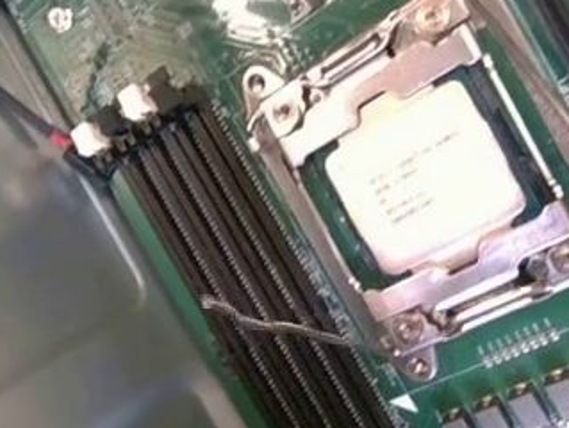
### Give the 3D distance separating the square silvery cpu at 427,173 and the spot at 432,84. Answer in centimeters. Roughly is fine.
2 cm.

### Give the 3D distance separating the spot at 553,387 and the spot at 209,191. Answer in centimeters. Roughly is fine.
11 cm.

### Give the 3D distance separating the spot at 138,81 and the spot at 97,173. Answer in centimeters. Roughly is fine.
3 cm.

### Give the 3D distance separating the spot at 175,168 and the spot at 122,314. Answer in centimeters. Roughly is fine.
5 cm.

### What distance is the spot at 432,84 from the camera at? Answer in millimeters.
184 mm.

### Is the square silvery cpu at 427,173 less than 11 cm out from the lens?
No.

